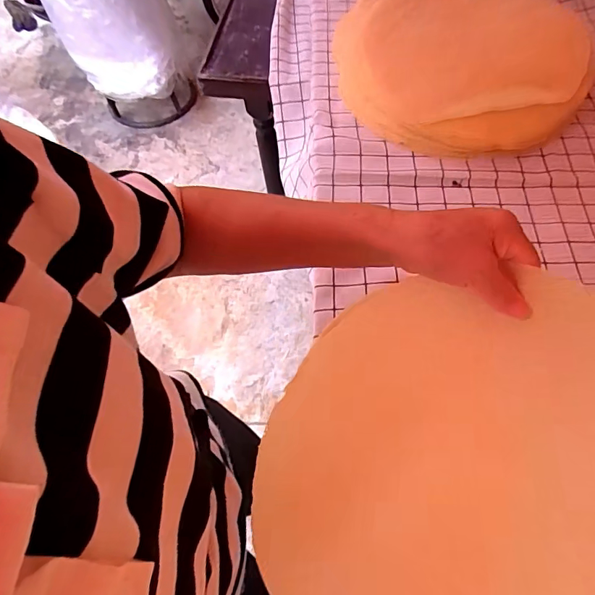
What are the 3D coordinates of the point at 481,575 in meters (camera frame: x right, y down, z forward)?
(0.139, 0.203, 0.315)

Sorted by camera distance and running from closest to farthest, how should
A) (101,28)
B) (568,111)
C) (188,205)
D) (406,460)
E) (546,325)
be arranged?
(546,325), (406,460), (188,205), (568,111), (101,28)

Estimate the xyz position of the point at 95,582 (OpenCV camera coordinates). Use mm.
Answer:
(-80, 114, 195)

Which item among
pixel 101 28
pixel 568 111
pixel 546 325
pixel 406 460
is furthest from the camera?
pixel 101 28

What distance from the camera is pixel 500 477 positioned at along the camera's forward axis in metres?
0.30

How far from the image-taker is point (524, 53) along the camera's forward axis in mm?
614

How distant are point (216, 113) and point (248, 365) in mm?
1133

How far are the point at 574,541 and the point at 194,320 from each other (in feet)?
4.10

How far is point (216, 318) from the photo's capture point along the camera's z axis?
55.68 inches

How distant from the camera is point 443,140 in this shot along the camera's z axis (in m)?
0.60

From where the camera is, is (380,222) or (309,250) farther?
(309,250)

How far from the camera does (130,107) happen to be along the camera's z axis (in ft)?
6.11

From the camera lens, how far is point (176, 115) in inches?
72.28

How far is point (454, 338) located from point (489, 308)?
1.35 inches

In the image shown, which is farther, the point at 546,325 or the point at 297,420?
the point at 297,420

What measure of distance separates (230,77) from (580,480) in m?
0.83

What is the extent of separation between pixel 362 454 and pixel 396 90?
0.54 meters

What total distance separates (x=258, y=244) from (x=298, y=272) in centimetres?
103.8

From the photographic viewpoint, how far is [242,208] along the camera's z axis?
1.138 feet

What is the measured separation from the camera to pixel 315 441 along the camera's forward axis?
12.94 inches

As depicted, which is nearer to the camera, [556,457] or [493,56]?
[556,457]

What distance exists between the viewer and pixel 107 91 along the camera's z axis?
5.461ft

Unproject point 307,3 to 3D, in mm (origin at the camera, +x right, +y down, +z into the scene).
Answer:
(28, -651, 890)
